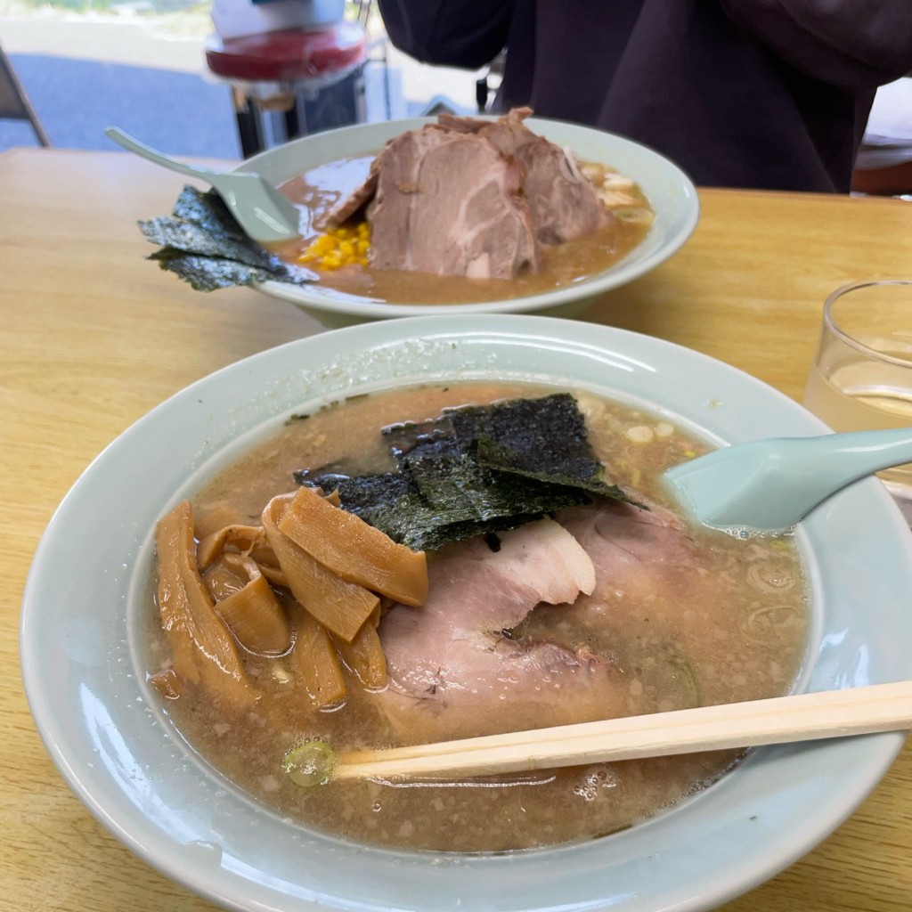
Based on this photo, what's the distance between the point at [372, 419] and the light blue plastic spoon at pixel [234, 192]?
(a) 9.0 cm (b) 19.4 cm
(b)
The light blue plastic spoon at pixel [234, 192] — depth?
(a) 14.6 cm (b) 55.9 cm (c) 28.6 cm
(b)
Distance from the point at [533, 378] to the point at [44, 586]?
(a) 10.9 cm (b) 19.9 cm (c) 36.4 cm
(b)
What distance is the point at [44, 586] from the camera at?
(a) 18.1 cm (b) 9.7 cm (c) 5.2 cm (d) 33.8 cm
(d)
